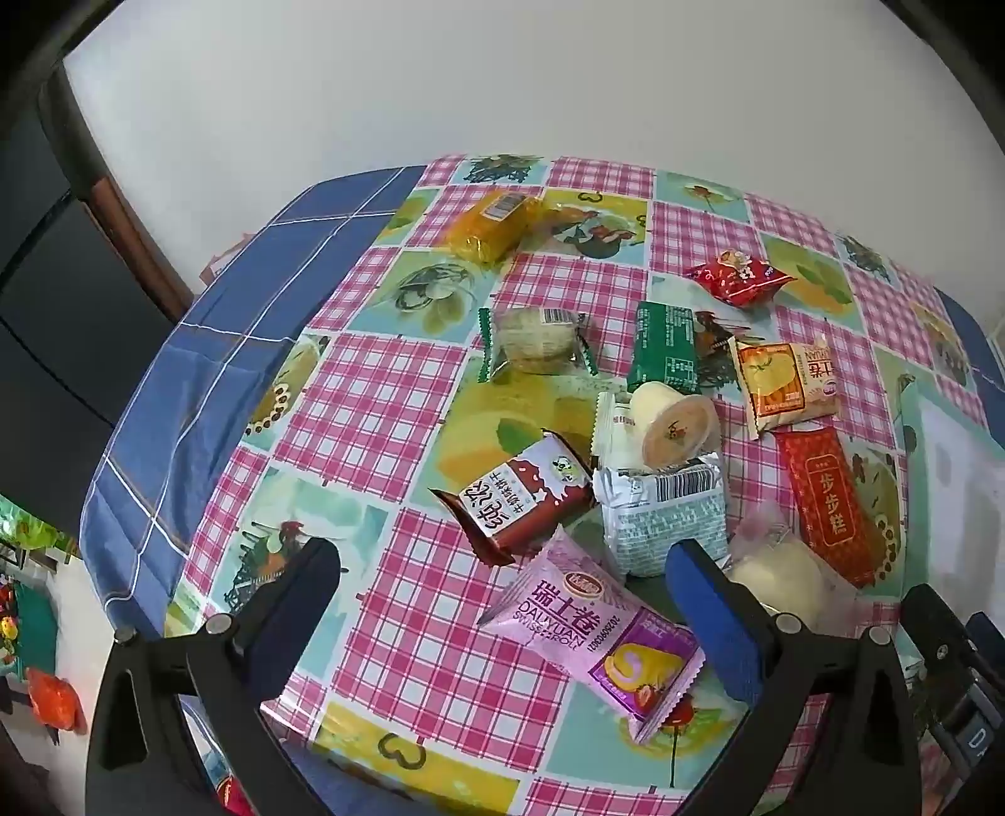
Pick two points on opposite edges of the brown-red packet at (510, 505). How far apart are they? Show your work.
Actual size ≈ 7.1 cm
Opposite edges: (464, 530), (586, 467)
Size in the image = √((586 - 464)² + (530 - 467)²) = 137 px
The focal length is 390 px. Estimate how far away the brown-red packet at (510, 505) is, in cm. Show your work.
Depth = focal length · actual size / size in the image = 390 · 7.1 / 137 = 20.2 cm
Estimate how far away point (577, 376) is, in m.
0.256
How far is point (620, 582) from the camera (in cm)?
17.1
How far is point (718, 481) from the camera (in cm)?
16.9
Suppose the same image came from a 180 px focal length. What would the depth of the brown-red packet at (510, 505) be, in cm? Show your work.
Depth = focal length · actual size / size in the image = 180 · 7.1 / 137 = 9.3 cm
